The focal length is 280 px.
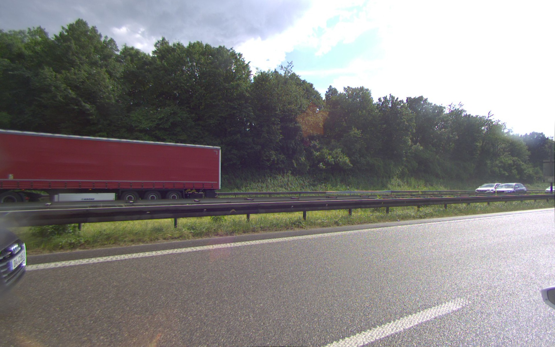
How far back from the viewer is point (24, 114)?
27.1 metres

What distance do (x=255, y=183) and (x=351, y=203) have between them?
26541mm

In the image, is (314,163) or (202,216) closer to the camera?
(202,216)

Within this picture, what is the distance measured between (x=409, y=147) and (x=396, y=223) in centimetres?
5085

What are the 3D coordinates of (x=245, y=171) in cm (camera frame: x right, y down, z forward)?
(-437, -47, 3678)

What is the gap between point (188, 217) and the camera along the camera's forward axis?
341 inches

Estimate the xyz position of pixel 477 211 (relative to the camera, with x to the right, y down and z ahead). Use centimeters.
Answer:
(889, 153, 1278)

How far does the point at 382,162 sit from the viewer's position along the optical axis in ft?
169

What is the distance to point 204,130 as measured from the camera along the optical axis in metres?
35.2

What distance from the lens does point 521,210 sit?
13414mm

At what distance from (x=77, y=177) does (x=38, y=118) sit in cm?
1689

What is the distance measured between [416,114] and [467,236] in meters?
62.3

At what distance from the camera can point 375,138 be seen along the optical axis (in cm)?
5171

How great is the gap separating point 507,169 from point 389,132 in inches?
1622

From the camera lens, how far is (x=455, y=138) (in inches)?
2581

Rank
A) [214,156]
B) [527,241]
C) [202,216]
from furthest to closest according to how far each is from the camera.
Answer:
[214,156] → [202,216] → [527,241]

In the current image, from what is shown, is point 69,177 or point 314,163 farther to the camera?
point 314,163

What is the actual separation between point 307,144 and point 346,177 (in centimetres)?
773

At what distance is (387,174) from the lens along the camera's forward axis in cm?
5141

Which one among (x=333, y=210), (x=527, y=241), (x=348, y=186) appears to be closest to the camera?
(x=527, y=241)

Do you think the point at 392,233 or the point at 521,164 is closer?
the point at 392,233

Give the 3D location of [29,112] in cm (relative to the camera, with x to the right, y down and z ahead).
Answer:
(-2386, -584, 2717)

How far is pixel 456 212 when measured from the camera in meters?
12.2
